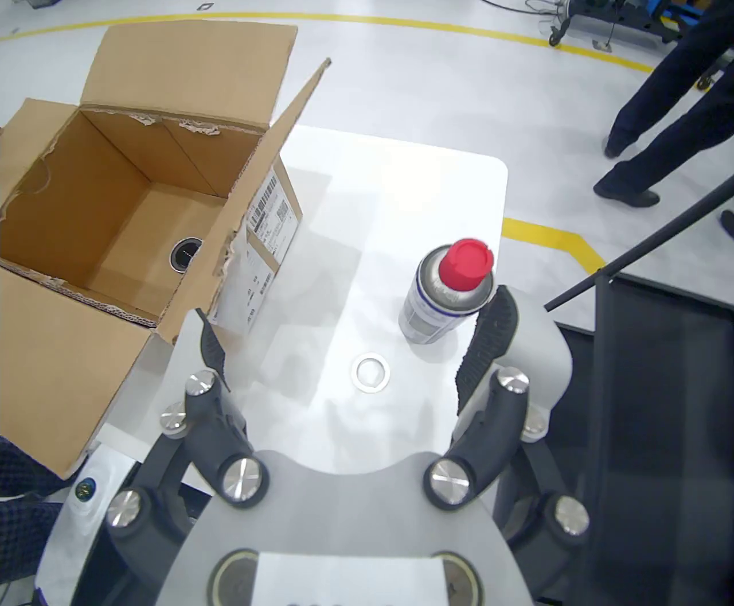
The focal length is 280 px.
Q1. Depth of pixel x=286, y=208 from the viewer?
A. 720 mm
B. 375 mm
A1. B

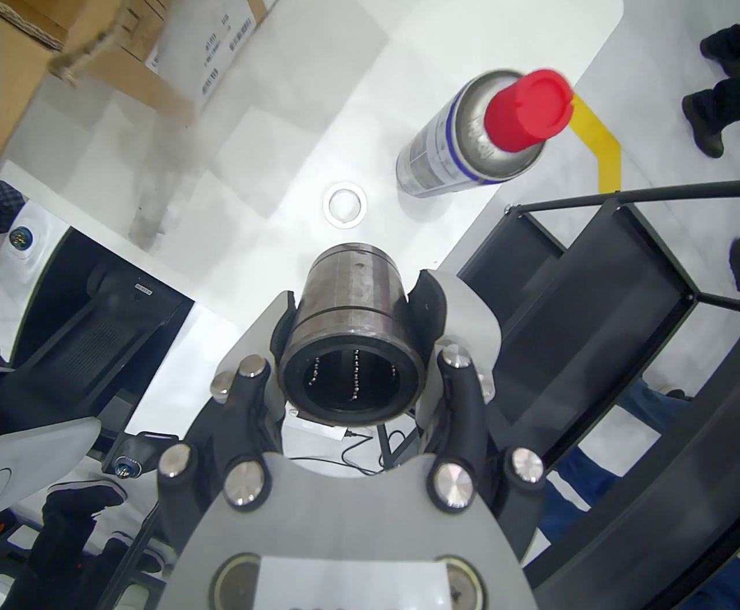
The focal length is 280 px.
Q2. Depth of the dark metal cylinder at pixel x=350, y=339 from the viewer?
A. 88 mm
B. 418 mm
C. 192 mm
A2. A

